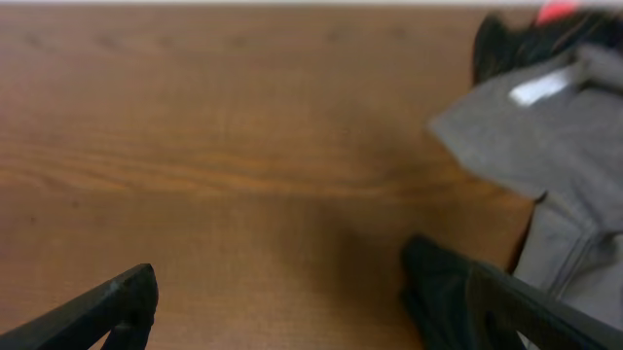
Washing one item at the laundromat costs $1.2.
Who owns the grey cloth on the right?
Can't tell from the photo
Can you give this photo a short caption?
Crumpled fabric on a brown wooden surface
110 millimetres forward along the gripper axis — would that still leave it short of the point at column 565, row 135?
yep
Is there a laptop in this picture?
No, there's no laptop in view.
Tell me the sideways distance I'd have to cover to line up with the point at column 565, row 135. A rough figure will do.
For the point at column 565, row 135: 253 millimetres to the right.
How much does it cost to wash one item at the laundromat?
$1.2
